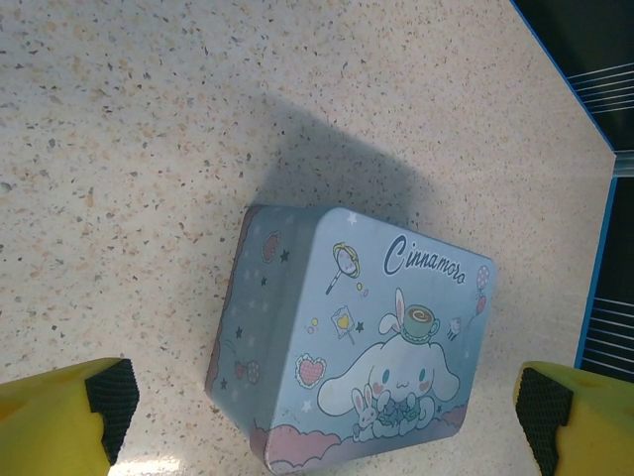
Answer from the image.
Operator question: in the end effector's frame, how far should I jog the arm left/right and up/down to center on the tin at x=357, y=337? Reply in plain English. You'd move 1.8 cm right and 6.3 cm down.
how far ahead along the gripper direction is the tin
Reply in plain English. That'd be 8.7 cm.
